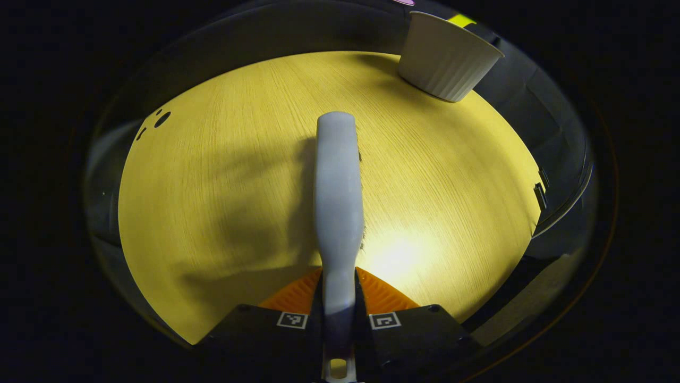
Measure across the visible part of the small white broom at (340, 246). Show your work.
Physical size ≈ 2.8 cm
Edges: (319, 248), (360, 246)
Apparent size = √((360 − 319)² + (248 − 246)²) = 41 px
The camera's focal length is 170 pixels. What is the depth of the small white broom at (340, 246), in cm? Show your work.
Depth = focal length × physical size ÷ apparent size = 170 × 2.8 ÷ 41 = 11.6 cm
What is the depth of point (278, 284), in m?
0.129
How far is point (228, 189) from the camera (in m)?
0.151
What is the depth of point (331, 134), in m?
0.131
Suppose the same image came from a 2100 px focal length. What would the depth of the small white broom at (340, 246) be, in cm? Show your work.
Depth = focal length × physical size ÷ apparent size = 2100 × 2.8 ÷ 41 = 143.4 cm
